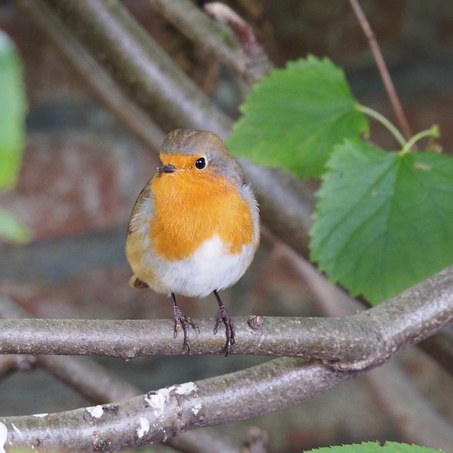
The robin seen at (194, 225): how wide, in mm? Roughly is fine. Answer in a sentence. From the image, the width of the robin seen at (194, 225) is estimated at 63 millimeters.
